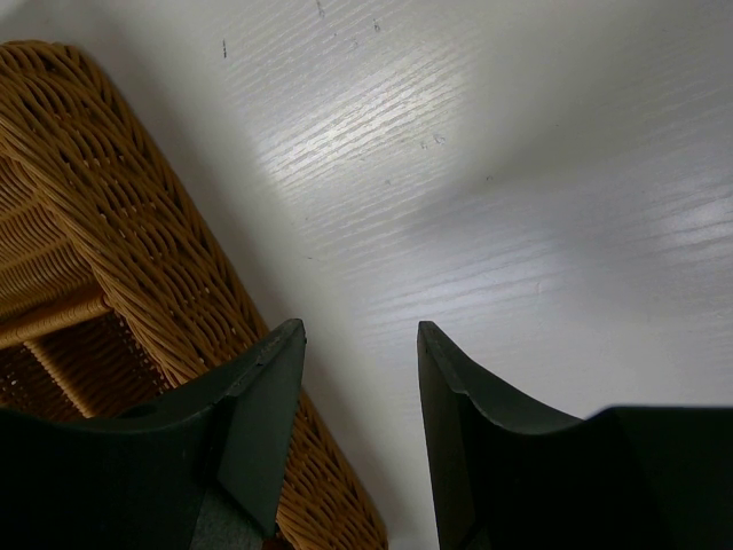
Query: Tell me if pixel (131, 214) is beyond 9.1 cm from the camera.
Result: yes
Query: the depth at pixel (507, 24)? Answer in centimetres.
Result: About 14.8 cm.
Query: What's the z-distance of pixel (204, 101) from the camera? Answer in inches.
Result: About 7.8 in.
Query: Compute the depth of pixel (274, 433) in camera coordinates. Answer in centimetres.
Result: Approximately 10.9 cm.
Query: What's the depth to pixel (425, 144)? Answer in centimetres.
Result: I'd estimate 17.6 cm.
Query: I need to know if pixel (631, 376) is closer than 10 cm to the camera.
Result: no
